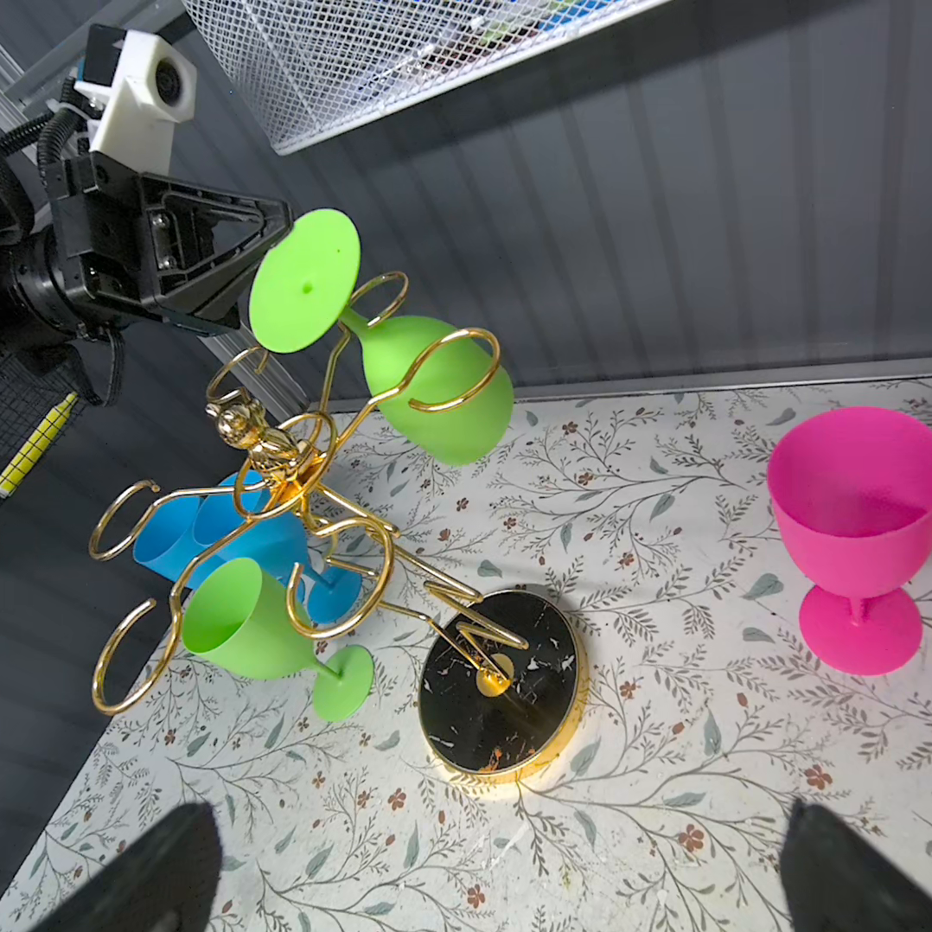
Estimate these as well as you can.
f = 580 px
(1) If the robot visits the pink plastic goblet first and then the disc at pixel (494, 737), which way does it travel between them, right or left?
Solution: left
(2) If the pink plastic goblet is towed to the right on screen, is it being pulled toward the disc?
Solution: no
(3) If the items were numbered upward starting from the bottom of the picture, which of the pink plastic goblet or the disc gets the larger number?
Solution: the pink plastic goblet
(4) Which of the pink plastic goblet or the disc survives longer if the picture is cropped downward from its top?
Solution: the disc
